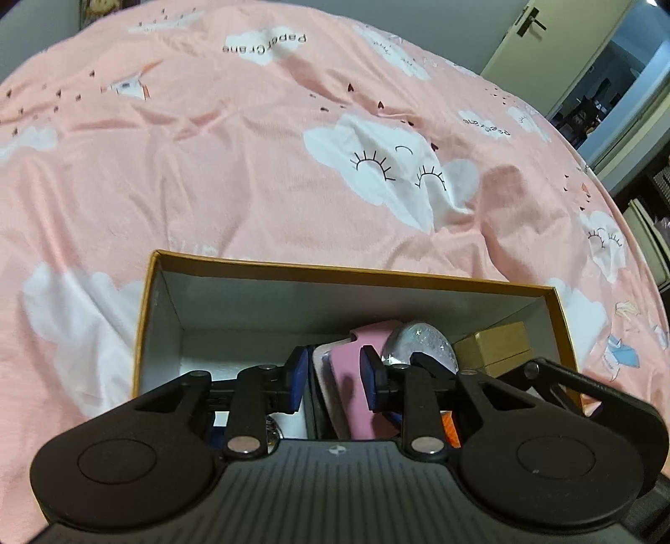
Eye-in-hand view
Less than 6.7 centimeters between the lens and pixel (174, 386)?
No.

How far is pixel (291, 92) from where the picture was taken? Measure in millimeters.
Roughly 399 millimeters.

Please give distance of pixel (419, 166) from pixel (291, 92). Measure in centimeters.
Roughly 21.9 centimeters.

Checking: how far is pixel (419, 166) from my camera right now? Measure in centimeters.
Roughly 37.0 centimeters.

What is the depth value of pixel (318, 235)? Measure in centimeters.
Roughly 28.6 centimeters.

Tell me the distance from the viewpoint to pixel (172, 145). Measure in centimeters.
Roughly 26.0 centimeters.

